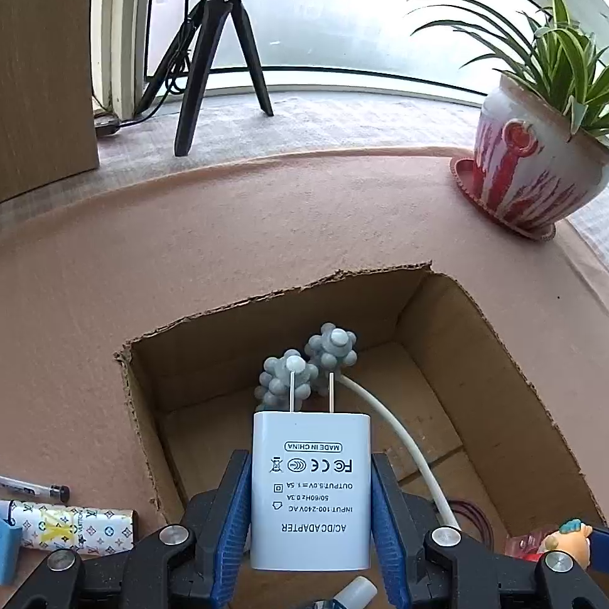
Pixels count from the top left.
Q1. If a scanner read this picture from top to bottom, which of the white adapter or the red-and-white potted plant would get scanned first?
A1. the red-and-white potted plant

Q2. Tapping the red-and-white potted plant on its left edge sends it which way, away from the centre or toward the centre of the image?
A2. away from the centre

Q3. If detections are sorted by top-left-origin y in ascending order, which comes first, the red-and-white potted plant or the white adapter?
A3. the red-and-white potted plant

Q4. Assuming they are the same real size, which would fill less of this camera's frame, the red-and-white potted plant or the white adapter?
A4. the red-and-white potted plant

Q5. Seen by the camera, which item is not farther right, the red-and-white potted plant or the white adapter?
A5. the white adapter

